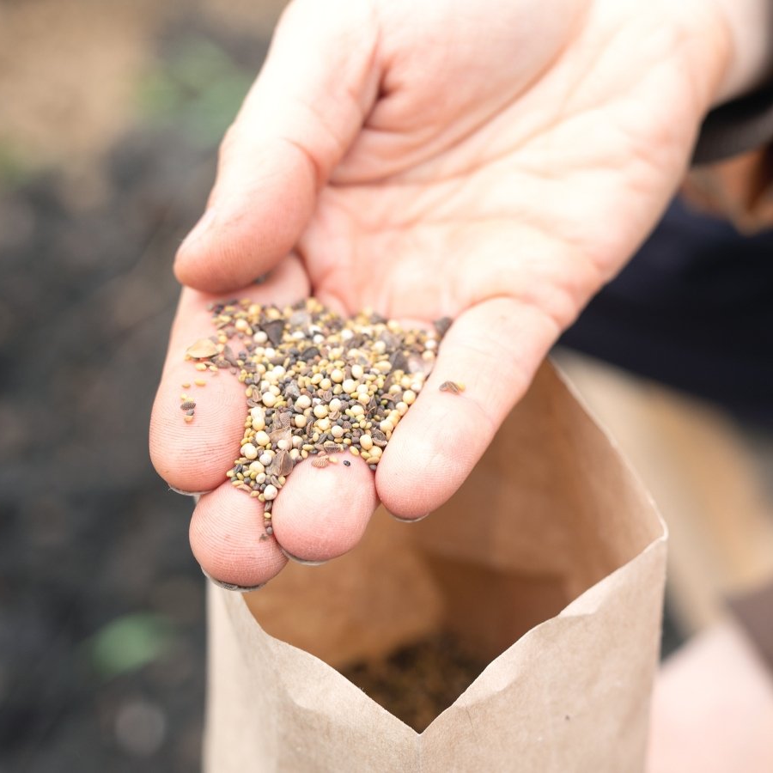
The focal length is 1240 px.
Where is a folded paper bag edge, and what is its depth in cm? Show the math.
Location: (483, 683)
Edges: (281, 683), (660, 558)
Apparent size = sqrt((660 - 281)**2 + (683 - 558)**2) = 399 px
True size ~ 9.5 cm
Depth = focal length * true size / apparent size = 1240 * 9.5 / 399 = 29.5 cm
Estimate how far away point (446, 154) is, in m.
0.41
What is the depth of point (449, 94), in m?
0.39
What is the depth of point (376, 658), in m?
0.43
